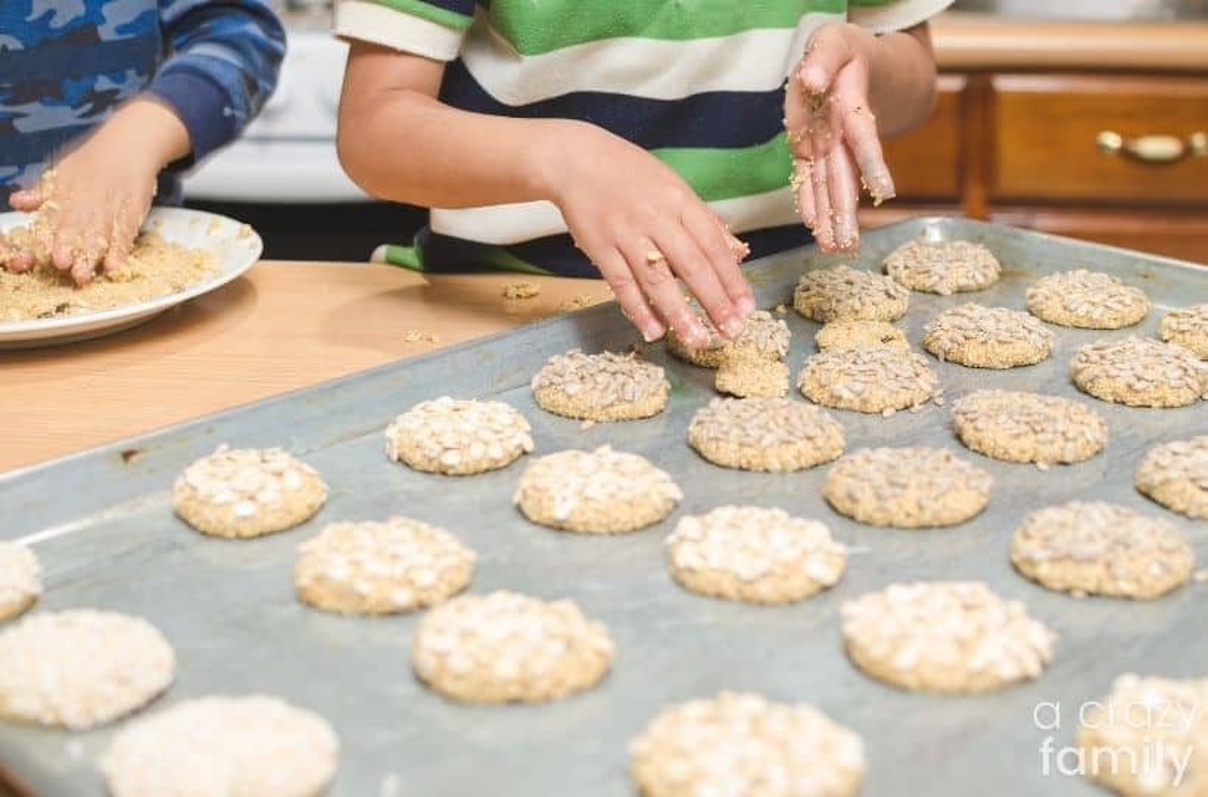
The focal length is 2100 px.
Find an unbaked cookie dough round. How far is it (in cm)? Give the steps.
Position in the image: (945, 638)
Edges: (843, 628), (1052, 648)
Size in pixels = sqrt((1052 - 843)^2 + (648 - 628)^2) = 210 px
True size: about 6.4 cm
Depth = focal length * true size / size in pixels = 2100 * 6.4 / 210 = 64.0 cm
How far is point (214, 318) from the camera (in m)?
0.862
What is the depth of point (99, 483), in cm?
71.4
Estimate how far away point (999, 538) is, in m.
0.711
